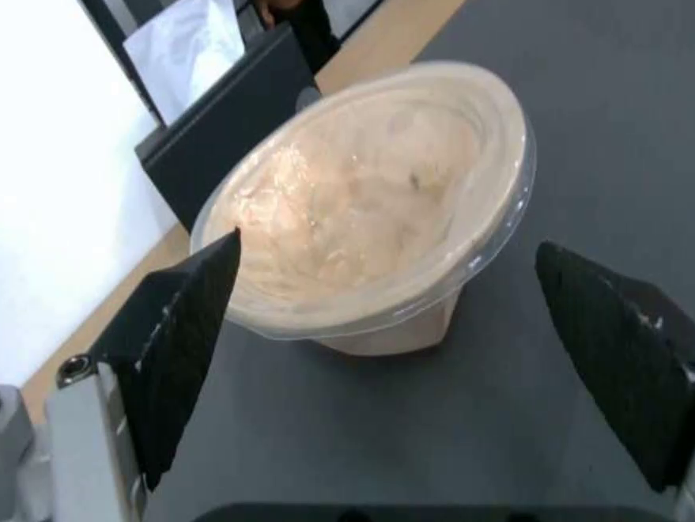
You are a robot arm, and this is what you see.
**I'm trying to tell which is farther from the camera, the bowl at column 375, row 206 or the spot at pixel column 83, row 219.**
The spot at pixel column 83, row 219

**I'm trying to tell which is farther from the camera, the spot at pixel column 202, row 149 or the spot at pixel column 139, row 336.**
The spot at pixel column 202, row 149

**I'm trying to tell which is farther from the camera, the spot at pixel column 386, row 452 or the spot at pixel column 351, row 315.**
The spot at pixel column 386, row 452

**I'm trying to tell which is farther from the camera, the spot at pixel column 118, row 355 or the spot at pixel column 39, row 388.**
The spot at pixel column 39, row 388

